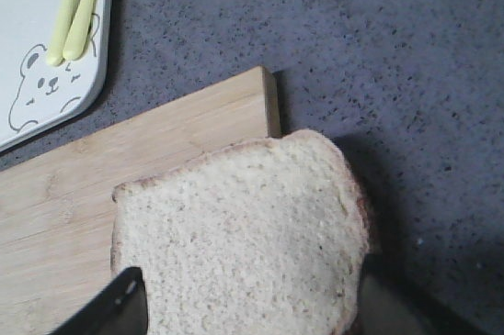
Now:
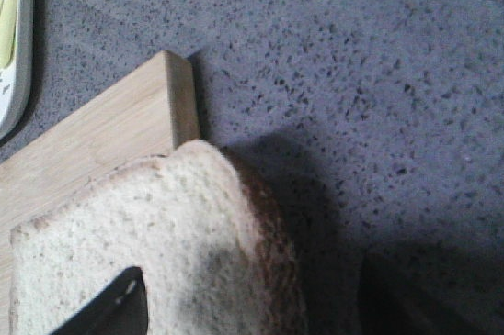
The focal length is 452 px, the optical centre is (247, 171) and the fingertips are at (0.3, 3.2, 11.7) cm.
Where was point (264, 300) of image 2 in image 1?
[362, 235]
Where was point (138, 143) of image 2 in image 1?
[233, 132]
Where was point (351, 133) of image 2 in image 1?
[411, 140]
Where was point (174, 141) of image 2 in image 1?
[268, 132]
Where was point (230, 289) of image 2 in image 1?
[333, 229]
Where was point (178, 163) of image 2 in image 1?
[291, 144]
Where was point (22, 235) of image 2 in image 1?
[126, 192]
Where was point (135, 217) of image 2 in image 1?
[248, 179]
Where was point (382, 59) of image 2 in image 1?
[436, 93]
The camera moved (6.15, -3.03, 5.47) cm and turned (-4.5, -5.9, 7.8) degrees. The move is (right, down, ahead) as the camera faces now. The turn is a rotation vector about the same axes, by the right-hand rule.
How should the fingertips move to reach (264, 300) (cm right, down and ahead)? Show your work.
Match in image 1: (362, 235)
Lens distortion: small
Without the rotation = (362, 235) rotated by (4.5, 5.9, -7.8) degrees = (417, 181)
Parallax in x = 417 - 264 = 153 px
Pixels from centre = 417 - 247 = 170 px
Depth = (focal length * move right - pixels from centre * move ahead) / parallax = (452 * 6.15 - 170 * 5.47) / 153 = (2779.8 - 929.9) / 153 = 1849.9 / 153 = 12.1 cm
Right of the camera = (x - centre x) * depth / focal length = (264 - 247) * 12.1 / 452 = 0.5 cm
Down from the camera = (y - centre y) * depth / focal length = (300 - 171) * 12.1 / 452 = 3.5 cm
Offset = (right, down, depth) - fingertips = (0.5, 3.5, 12.1) - (0.3, 3.2, 11.7) = (0.2, 0.3, 0.4) cm
Between the fingers? yes
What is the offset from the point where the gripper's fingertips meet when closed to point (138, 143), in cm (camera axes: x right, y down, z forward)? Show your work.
Match in image 1: (233, 132)
Lens distortion: small
Without the rotation = (233, 132) rotated by (4.5, 5.9, -7.8) degrees = (272, 95)
Parallax in x = 272 - 138 = 134 px
Pixels from centre = 272 - 247 = 25 px
Depth = (focal length * move right - pixels from centre * move ahead) / parallax = (452 * 6.15 - 25 * 5.47) / 134 = (2779.8 - 136.75) / 134 = 2643.05 / 134 = 19.7 cm
Right of the camera = (x - centre x) * depth / focal length = (138 - 247) * 19.7 / 452 = -4.8 cm
Down from the camera = (y - centre y) * depth / focal length = (143 - 171) * 19.7 / 452 = -1.2 cm
Offset = (right, down, depth) - fingertips = (-4.8, -1.2, 19.7) - (0.3, 3.2, 11.7) = (-5.1, -4.4, 8.0) cm
Between the fingers? no
